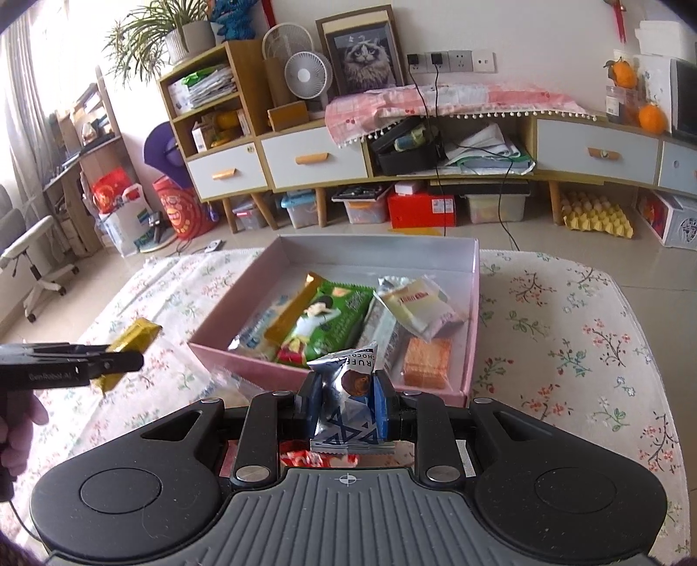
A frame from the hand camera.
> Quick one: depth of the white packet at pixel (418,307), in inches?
11
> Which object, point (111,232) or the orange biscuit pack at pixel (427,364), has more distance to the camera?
point (111,232)
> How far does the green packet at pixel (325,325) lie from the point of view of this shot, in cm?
27
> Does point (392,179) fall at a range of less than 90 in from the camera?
yes
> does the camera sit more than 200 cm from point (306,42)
no
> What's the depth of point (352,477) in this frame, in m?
0.06
